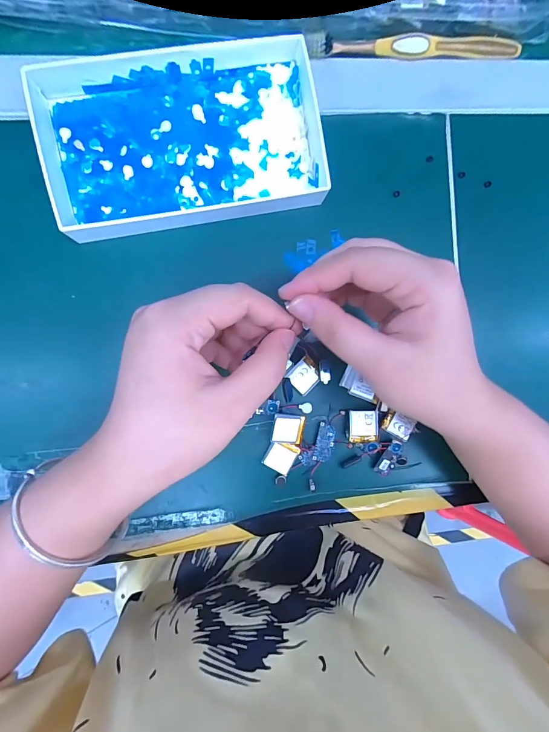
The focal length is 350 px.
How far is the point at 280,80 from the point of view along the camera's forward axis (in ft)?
0.797

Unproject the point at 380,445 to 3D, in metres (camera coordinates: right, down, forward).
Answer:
(0.080, 0.060, 0.264)

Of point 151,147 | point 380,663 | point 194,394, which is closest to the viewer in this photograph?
point 194,394

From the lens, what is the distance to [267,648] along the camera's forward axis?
20.9 cm

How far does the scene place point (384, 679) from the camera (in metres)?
0.190

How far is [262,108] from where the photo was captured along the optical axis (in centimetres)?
24.3

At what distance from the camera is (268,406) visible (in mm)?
257

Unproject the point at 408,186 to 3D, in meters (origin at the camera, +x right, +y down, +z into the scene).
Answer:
(0.103, -0.137, 0.269)

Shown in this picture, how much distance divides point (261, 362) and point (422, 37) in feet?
0.905

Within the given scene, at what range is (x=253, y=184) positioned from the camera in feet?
0.809

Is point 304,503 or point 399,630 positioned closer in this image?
point 399,630

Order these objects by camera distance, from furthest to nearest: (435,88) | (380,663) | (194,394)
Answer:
(435,88)
(380,663)
(194,394)

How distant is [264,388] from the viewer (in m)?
0.169

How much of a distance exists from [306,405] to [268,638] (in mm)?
147

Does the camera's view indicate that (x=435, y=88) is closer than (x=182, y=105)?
No

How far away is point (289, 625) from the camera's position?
0.223m

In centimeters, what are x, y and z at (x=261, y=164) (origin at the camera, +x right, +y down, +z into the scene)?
(-0.9, -14.1, 24.7)

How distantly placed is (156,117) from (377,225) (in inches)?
6.89

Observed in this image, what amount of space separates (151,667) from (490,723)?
174mm

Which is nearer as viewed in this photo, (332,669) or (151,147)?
(332,669)

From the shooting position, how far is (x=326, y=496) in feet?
0.868

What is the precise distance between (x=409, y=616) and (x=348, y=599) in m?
0.040

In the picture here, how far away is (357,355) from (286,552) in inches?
8.45
